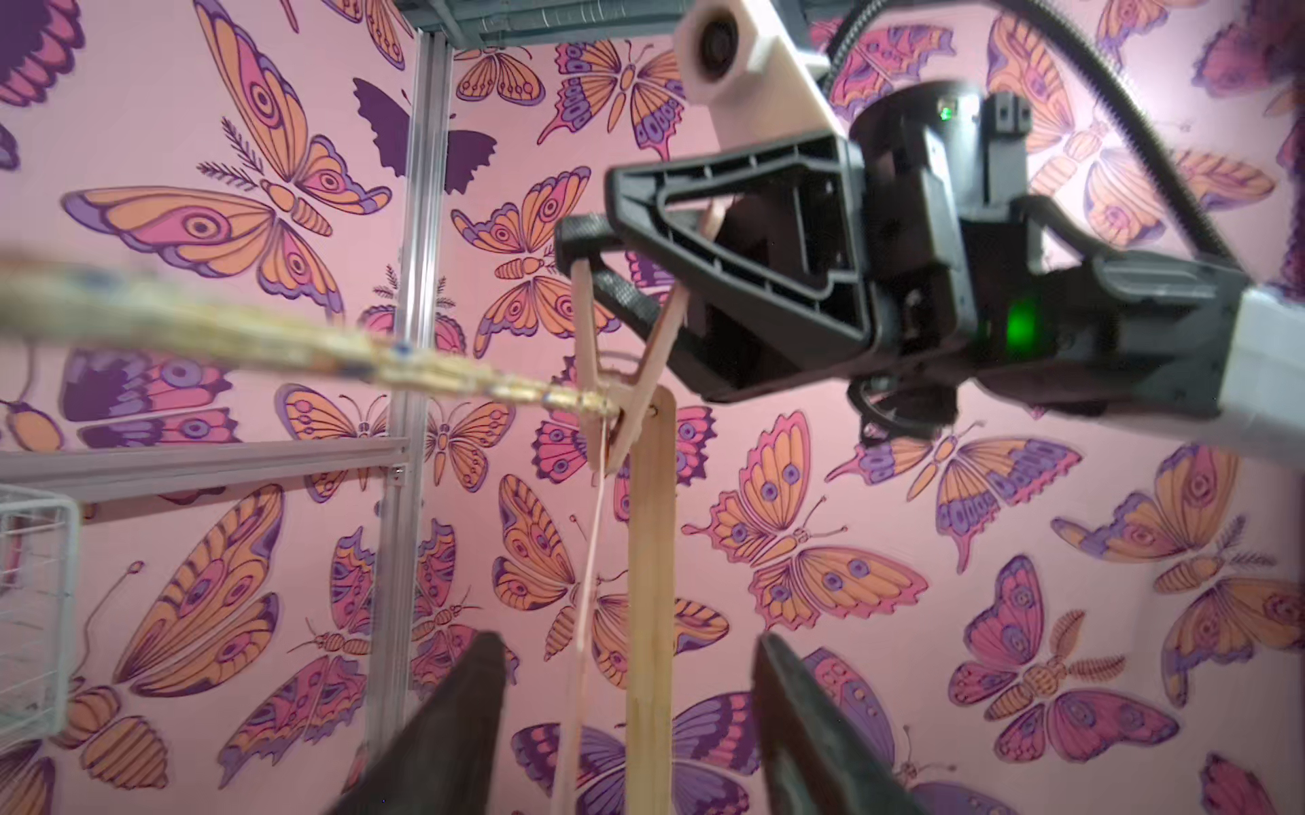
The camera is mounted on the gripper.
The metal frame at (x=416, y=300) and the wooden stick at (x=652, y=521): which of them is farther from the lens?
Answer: the metal frame
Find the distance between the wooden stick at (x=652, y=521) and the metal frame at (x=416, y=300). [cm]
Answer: 50.2 cm
